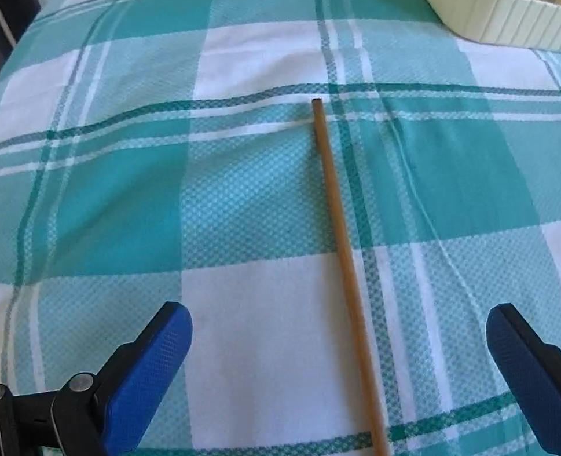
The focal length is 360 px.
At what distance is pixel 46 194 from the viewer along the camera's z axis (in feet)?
0.548

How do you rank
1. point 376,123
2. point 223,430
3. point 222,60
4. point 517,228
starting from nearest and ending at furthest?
1. point 223,430
2. point 517,228
3. point 376,123
4. point 222,60

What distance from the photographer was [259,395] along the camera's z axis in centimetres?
12.6

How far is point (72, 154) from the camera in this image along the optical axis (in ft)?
0.580

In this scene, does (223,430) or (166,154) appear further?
(166,154)

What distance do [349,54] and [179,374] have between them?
0.639 ft

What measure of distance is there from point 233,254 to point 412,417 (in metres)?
0.098

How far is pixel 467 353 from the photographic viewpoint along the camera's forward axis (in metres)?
0.127

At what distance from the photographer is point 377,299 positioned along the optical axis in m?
0.139

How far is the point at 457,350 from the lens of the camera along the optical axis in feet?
0.419

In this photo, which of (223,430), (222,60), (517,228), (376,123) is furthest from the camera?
(222,60)

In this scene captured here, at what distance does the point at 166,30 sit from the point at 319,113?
13.6 cm

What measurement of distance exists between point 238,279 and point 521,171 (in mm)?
157

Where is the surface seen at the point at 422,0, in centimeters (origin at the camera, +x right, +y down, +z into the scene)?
(10.9, -18.5, 23.0)

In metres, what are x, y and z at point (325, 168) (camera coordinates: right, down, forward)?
(0.021, -0.028, 0.165)

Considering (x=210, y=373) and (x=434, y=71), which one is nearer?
(x=210, y=373)

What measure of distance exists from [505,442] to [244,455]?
107 mm

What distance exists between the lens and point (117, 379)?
0.076 metres

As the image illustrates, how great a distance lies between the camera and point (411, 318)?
0.135m

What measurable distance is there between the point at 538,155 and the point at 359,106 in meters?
0.111

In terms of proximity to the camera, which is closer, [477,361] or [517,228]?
[477,361]

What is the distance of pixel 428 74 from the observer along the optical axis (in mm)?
191

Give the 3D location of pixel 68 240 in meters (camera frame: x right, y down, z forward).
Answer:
(-0.105, 0.007, 0.155)
